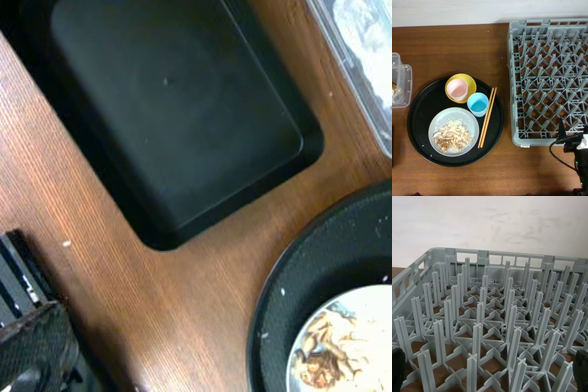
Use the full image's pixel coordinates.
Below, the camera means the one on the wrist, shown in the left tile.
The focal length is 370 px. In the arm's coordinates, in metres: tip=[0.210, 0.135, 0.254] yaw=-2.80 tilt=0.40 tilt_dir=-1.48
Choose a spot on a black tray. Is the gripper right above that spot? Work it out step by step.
Black tray: pixel (172, 113)
Where the gripper would land: (220, 207)
Gap right in the picture ≈ -0.046 m
Gap up in the picture ≈ 0.089 m
Picture right, in the arm's axes = (cos(yaw), sin(yaw)) = (cos(-2.80), sin(-2.80)) = (-0.942, -0.335)
Picture up, in the arm's axes = (-sin(yaw), cos(yaw)) = (0.335, -0.942)
Move = gap right × picture right + gap up × picture up = -0.046 × (-0.942, -0.335) + 0.089 × (0.335, -0.942) = (0.073, -0.068) m
Goal = tip + move = (0.210, 0.135) + (0.073, -0.068) = (0.283, 0.067) m
Distance to move = √(0.073² + (-0.068)²) = 0.100 m
Lined up (within 0.02 m)? 0.100 ≥ 0.02, so no
